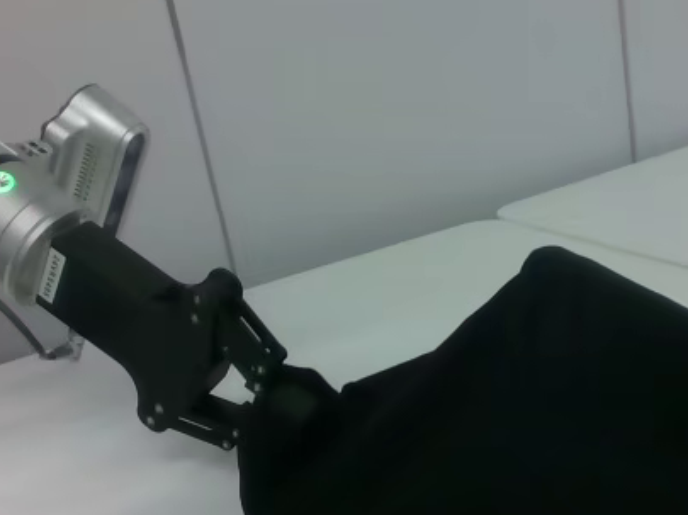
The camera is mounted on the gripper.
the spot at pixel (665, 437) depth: 0.45 metres
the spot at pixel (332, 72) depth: 0.90 metres
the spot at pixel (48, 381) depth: 0.71 metres
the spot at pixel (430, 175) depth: 0.94 metres
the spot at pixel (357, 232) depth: 0.93 metres
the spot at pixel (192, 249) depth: 0.88 metres
